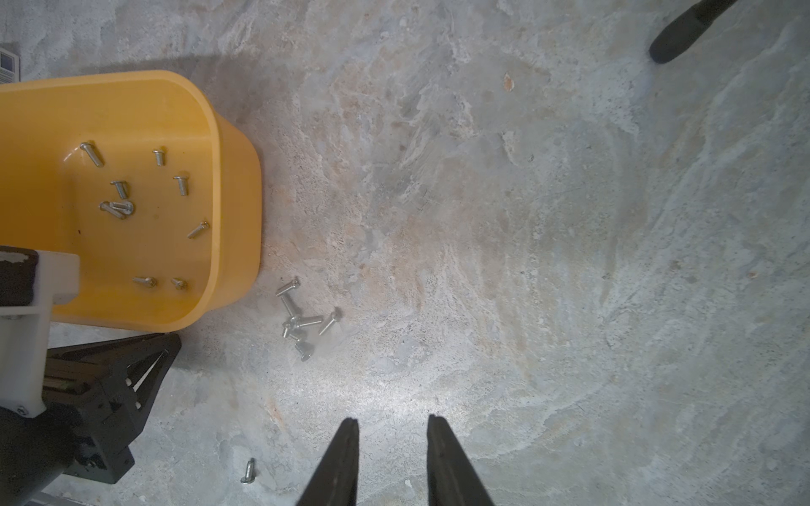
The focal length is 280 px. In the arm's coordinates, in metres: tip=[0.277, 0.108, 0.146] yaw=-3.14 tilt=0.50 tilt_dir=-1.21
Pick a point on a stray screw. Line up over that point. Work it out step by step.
Stray screw: pixel (249, 477)
Spot straight below the gripper: (427, 335)
Gap right in the image ≈ -0.164 m
Gap up in the image ≈ -0.132 m
Image right, in the arm's axes = (cos(yaw), sin(yaw)) = (cos(-3.14), sin(-3.14)) = (-1.000, -0.002)
Image up, in the arm's axes = (-sin(yaw), cos(yaw)) = (0.002, -1.000)
Move = gap right × image right + gap up × image up = -0.164 × (-1.000, -0.002) + (-0.132) × (0.002, -1.000) = (0.164, 0.132) m
New position = tip + move = (0.277, 0.108) + (0.164, 0.132) = (0.441, 0.240) m
Distance to move = √(0.164² + 0.132²) = 0.211 m
Lined up before moving (within 0.02 m)? 0.211 ≥ 0.02, so no
